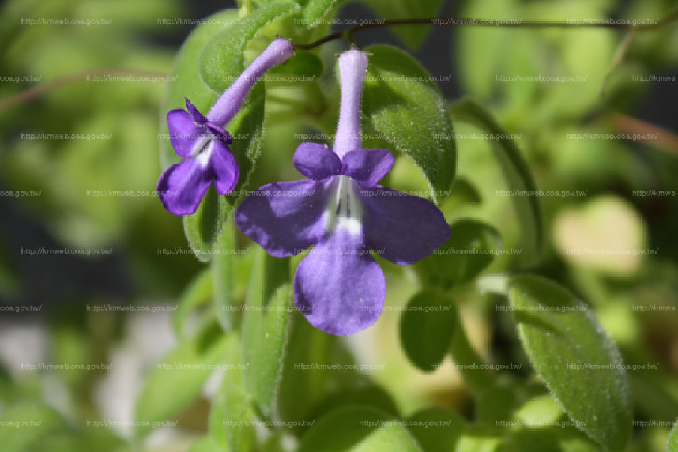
- Estimate depth: the fuzzy green leaf near x=265, y=329. Tell me briefly.
- Maybe 13.8 cm.
- How far away from the viewer does the spot at x=309, y=364 sit? Answer in a sentence.
- I'd estimate 16.6 cm.
- what depth is the green leaf near x=237, y=127 at
Tell me briefly.
- About 13.4 cm.
- Give me the range from the camera to the spot at x=572, y=340. Tell me briefly.
- Approximately 15.0 cm.
- The flower petal near x=340, y=285 vs the spot at x=544, y=346: is the first one farther from the camera?
- no
- please estimate depth for the spot at x=331, y=201
Tell me briefly.
- About 12.8 cm from the camera.
- I want to know how far the flower petal near x=340, y=285 is from the green leaf near x=237, y=127. Tell me briefly.
- ~2.8 cm
- Determine the distance from the fuzzy green leaf near x=265, y=329 to the spot at x=544, y=346. Tell me briefly.
- Estimated: 4.5 cm.
